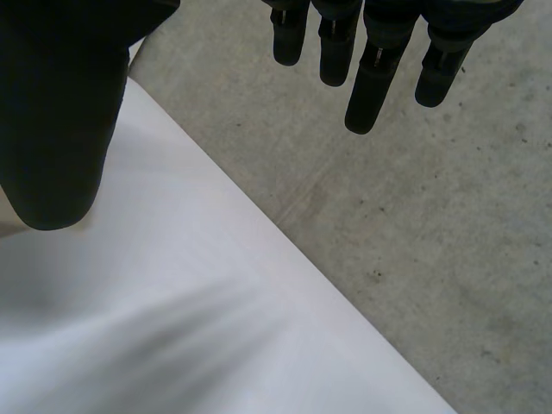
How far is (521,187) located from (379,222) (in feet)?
0.714

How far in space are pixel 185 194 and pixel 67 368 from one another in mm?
333

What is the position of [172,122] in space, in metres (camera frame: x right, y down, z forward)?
(-0.236, -0.190, 0.794)

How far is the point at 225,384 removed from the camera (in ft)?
0.982

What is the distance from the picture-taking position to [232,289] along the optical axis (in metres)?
0.417

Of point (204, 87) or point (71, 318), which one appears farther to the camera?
point (204, 87)

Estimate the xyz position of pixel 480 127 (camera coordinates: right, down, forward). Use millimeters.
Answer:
(329, -122, 533)

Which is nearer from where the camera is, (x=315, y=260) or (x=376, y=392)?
(x=376, y=392)

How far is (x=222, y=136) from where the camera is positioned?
75.6cm

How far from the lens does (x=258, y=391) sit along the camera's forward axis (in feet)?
1.038

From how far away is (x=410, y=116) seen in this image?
58.0 cm

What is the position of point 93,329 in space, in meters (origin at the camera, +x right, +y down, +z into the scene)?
(-0.140, 0.098, 0.263)

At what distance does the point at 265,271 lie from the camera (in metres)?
0.508

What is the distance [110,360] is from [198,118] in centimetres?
61.9

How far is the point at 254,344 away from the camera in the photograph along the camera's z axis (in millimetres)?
362

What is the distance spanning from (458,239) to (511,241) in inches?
2.89

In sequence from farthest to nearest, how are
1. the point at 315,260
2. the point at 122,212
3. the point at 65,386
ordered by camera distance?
the point at 315,260 > the point at 122,212 > the point at 65,386

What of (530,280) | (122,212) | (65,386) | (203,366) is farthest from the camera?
(530,280)

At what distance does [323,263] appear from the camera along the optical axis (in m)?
0.657

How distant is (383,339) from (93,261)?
1.627 ft

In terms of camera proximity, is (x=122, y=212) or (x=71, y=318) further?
(x=122, y=212)

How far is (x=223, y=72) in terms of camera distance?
0.750 metres

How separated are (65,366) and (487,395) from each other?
61.0 centimetres
